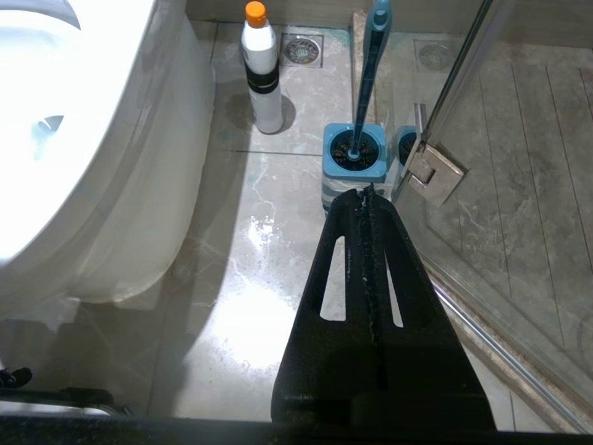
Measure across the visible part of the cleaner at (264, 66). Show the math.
True size: about 5.7 cm
Opposite edges: (245, 69), (278, 65)
Size in pixels = sqrt((278 - 245)^2 + (69 - 65)^2) = 33 px
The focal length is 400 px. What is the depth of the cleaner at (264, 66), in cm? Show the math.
Distance = focal length * true size / size in pixels = 400 * 5.7 / 33 = 69.1 cm
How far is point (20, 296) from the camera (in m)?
0.356
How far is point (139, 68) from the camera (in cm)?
40.5
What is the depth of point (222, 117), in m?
0.849
